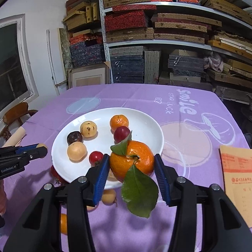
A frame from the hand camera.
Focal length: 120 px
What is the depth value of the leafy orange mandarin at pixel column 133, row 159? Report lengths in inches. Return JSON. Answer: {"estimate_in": 3.9}
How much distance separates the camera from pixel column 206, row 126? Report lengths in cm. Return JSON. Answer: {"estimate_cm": 30.5}
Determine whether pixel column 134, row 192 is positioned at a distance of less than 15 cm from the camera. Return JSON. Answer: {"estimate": true}
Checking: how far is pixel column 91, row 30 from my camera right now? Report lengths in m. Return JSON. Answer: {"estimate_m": 1.310}
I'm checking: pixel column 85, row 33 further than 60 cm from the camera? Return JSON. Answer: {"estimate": true}
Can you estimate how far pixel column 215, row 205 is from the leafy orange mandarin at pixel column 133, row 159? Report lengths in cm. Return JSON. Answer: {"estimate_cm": 7.3}
